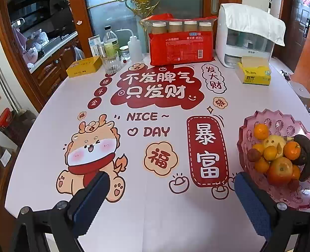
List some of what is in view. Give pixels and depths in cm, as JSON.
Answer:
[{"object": "worktop", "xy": [161, 210], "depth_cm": 28.0}]

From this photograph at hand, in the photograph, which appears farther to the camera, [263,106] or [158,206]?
[263,106]

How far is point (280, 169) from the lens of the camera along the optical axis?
0.769ft

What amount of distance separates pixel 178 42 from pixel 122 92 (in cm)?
30.1

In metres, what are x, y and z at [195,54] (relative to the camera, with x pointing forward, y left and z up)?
(0.604, -0.171, 0.313)

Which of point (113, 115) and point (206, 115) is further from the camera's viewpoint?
point (113, 115)

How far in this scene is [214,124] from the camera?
404mm

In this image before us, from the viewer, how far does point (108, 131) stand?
0.43 meters

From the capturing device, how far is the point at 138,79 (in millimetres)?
590

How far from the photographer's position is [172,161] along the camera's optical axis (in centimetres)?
35.0

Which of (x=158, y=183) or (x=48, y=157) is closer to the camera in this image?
(x=158, y=183)

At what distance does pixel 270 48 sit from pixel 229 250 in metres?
0.75

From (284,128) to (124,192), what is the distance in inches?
17.73

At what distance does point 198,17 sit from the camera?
61.2 cm

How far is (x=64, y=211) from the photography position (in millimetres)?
64

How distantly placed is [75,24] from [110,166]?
2.602ft

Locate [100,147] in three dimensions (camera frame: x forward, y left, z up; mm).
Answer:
(399, 151, -57)

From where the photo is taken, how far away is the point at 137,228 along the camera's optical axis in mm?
260
